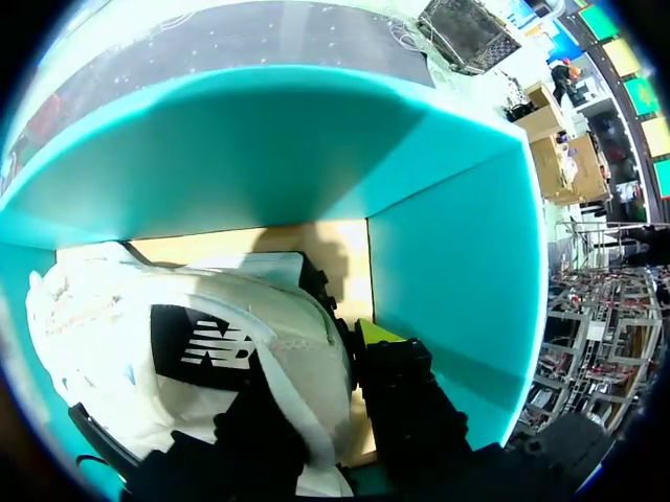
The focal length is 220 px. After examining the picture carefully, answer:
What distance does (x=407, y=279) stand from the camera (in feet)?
0.403

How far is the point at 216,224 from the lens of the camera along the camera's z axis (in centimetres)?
11.9

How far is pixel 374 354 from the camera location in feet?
0.250

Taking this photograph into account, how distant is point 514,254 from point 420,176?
4.7 cm

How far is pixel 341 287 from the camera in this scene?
166mm

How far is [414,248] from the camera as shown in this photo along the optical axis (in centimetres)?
11.5

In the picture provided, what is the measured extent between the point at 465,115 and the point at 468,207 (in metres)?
0.044

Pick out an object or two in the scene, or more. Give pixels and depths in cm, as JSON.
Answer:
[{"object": "shoebox", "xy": [451, 251], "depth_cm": 8.7}]

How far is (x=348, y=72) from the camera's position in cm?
3.2

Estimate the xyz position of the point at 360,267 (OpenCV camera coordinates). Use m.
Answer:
(0.016, 0.020, 0.170)

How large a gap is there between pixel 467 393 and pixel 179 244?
201 mm

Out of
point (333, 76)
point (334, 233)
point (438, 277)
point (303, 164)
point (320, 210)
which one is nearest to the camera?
point (333, 76)

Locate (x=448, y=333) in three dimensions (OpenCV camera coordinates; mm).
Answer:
(51, 43, 89)

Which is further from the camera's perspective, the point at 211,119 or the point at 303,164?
the point at 303,164

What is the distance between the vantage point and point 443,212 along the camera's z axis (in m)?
0.089

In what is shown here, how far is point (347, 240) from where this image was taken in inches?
6.62

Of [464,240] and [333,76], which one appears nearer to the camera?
[333,76]

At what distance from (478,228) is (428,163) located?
0.030 meters
